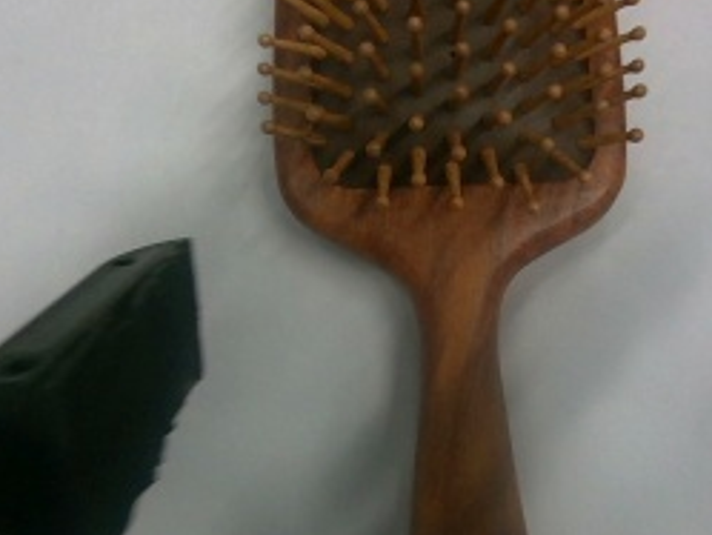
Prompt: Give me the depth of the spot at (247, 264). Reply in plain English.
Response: Depth: 6.2 in.

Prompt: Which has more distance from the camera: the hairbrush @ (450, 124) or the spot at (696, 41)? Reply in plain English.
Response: I think the spot at (696, 41).

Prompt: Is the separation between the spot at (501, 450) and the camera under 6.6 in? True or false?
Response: true

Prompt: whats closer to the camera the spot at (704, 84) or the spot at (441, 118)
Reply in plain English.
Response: That would be the spot at (441, 118).

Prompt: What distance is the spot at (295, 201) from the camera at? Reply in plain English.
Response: The spot at (295, 201) sits about 5.6 in away.

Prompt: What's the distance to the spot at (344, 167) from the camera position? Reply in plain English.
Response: The spot at (344, 167) sits about 5.4 in away.

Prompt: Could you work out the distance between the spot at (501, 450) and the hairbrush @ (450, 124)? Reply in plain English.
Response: Around 2.8 in, point to point.

